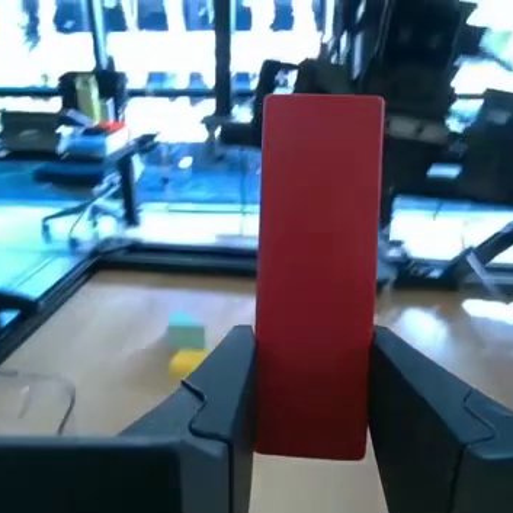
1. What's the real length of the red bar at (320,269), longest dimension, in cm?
around 7.2 centimeters
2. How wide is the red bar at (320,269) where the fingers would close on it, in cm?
around 2.3 centimeters
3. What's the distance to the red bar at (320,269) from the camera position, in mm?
around 94 millimeters
